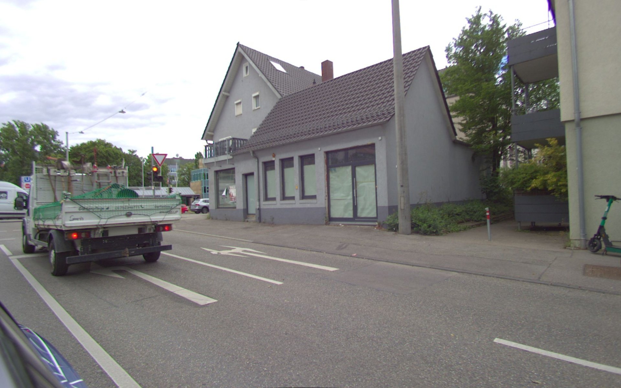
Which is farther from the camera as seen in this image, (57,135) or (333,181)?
(57,135)

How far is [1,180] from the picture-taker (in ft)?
229

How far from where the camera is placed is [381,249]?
8676 mm

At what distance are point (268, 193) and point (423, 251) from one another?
9128 millimetres

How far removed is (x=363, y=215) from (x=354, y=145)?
2547 mm

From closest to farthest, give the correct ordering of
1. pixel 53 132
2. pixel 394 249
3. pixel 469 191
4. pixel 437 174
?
pixel 394 249, pixel 437 174, pixel 469 191, pixel 53 132

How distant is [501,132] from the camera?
19.3 meters

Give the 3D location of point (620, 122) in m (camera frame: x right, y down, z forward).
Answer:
(6.95, -1.51, 7.13)

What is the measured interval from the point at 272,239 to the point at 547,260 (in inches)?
302

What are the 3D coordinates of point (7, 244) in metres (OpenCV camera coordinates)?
(-10.65, 1.79, 11.54)

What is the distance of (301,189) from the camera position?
1405 centimetres

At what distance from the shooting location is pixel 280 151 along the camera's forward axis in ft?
47.8

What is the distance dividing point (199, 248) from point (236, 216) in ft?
22.9

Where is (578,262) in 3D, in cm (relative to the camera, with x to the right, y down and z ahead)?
(554, 137, 656)

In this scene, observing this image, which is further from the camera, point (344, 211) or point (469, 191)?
point (469, 191)

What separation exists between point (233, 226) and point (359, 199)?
22.7 ft

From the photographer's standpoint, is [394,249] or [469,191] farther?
[469,191]

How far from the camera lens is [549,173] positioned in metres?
11.4

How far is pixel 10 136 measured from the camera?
69977mm

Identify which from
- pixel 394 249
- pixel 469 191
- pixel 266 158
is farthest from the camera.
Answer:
pixel 469 191

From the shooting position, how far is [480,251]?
26.0ft

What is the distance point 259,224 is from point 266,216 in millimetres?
621

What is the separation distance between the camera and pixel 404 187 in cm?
1021
